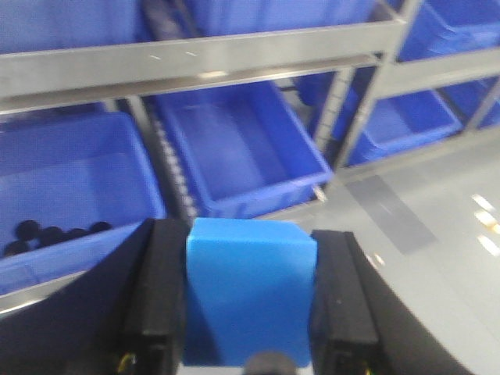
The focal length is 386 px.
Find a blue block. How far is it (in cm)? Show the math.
Location: (250, 290)
Edge pixels: (248, 358), (253, 219)
Size in the image = sqrt((253 - 248)^2 + (358 - 219)^2) = 139 px
Physical size: about 4.0 cm
Distance = focal length * physical size / size in the image = 386 * 4.0 / 139 = 11.1 cm
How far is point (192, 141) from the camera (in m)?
1.15
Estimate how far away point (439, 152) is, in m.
1.59
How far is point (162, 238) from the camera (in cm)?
10.3
